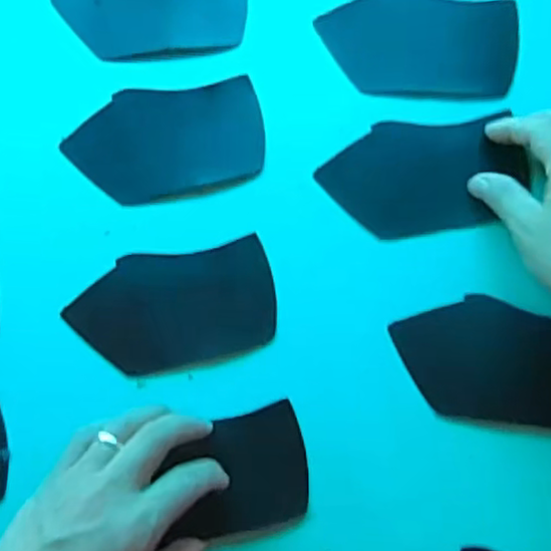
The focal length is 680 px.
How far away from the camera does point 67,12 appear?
470 millimetres

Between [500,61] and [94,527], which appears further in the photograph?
[500,61]

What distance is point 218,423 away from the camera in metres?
0.420

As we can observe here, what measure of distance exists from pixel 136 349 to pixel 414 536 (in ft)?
0.663

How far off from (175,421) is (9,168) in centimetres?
21.1

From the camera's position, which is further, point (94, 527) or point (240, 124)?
point (240, 124)

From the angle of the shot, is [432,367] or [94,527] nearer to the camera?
[94,527]

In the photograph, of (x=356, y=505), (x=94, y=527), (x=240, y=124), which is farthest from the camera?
(x=240, y=124)

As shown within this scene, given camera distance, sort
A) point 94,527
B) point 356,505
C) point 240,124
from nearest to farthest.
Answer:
point 94,527, point 356,505, point 240,124

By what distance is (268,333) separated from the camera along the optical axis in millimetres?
438

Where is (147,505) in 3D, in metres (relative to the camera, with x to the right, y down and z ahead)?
(-0.068, 0.120, 0.351)

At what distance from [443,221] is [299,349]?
0.406 feet

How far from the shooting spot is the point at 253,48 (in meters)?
0.473

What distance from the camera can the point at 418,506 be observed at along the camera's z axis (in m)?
0.418

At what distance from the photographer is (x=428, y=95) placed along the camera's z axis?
1.557ft

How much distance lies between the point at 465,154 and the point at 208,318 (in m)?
0.201

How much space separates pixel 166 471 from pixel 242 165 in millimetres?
204

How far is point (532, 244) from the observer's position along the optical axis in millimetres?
395

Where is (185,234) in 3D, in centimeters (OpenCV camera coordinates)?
(-6.1, -2.7, 44.8)

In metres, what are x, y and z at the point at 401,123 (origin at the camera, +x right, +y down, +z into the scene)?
(0.082, -0.100, 0.461)

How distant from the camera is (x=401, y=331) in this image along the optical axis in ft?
1.430

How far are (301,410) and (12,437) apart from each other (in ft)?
0.602

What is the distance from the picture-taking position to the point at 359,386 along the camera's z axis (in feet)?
1.423
